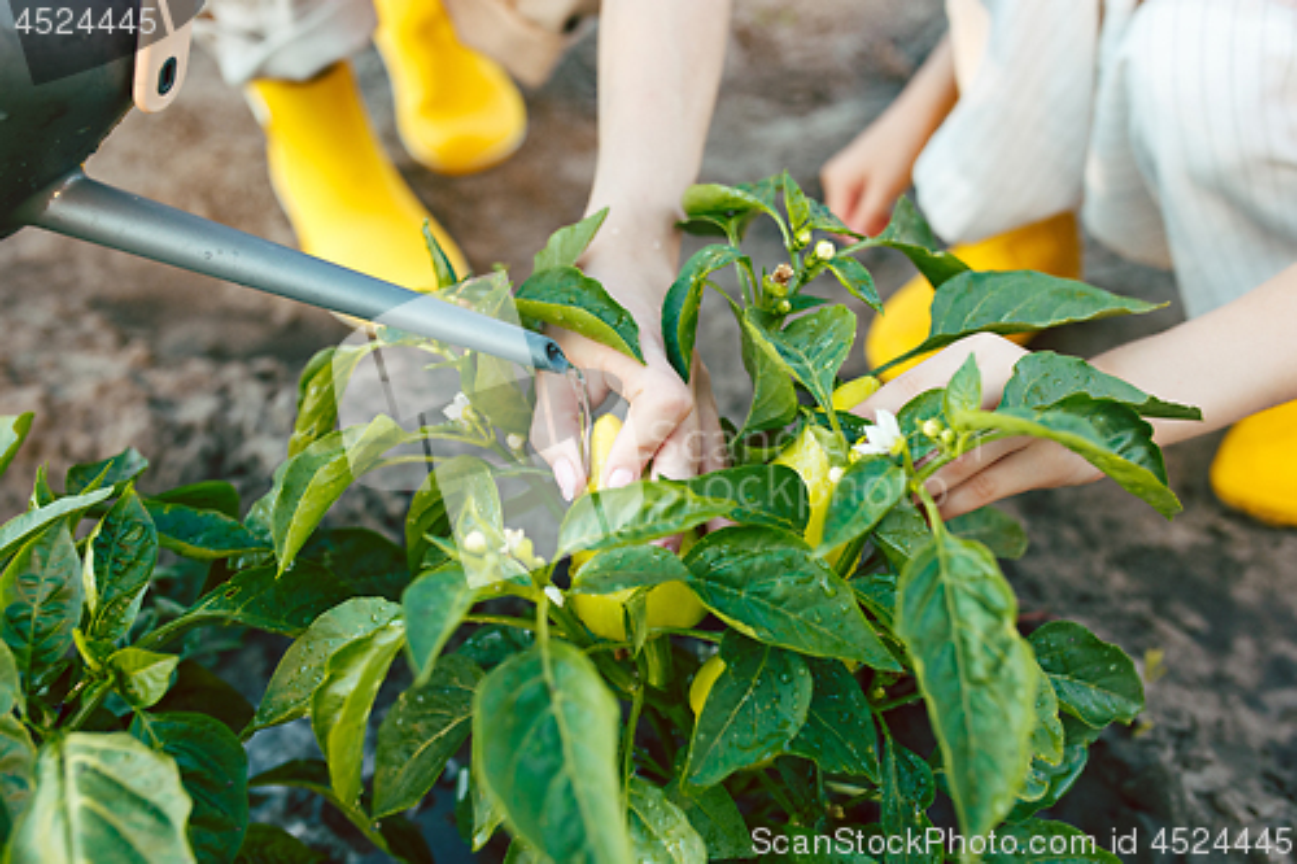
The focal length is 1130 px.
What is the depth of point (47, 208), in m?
0.537
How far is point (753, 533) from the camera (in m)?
0.551
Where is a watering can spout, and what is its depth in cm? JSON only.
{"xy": [273, 271], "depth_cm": 55.6}
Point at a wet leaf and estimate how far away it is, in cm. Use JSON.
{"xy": [971, 673], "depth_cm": 45.5}
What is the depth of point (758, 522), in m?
0.541
